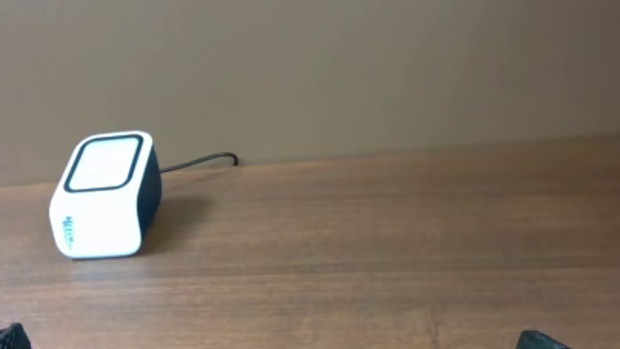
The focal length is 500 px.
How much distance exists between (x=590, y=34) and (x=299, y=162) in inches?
14.24

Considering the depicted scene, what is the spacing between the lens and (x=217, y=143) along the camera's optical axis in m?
0.641

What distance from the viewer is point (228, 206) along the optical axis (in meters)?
0.552

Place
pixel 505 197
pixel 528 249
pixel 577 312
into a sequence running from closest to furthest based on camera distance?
pixel 577 312 < pixel 528 249 < pixel 505 197

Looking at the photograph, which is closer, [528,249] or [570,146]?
[528,249]

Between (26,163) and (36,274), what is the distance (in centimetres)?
25.3

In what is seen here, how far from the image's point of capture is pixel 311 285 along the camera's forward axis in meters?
0.415

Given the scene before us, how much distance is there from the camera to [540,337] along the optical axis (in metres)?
0.091

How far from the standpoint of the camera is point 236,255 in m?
0.465

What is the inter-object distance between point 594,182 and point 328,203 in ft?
0.886

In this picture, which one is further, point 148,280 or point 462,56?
point 462,56

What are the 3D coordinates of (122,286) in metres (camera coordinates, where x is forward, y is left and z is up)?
(0.435, 0.168, -0.101)

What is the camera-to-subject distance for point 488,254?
1.417 feet

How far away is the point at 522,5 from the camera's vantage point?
1.852ft

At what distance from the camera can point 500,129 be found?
62.9cm

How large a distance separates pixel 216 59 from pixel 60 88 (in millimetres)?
206

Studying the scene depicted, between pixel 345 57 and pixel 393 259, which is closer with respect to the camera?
pixel 393 259

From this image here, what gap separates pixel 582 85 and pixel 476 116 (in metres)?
0.122

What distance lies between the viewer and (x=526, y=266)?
0.413 meters

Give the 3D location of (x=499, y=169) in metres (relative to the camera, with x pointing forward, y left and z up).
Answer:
(0.573, -0.209, 0.005)

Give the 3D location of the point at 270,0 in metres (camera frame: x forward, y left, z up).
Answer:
(0.562, 0.046, 0.197)

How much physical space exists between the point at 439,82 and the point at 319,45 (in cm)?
14.9

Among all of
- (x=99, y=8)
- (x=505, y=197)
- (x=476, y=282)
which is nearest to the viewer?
(x=476, y=282)
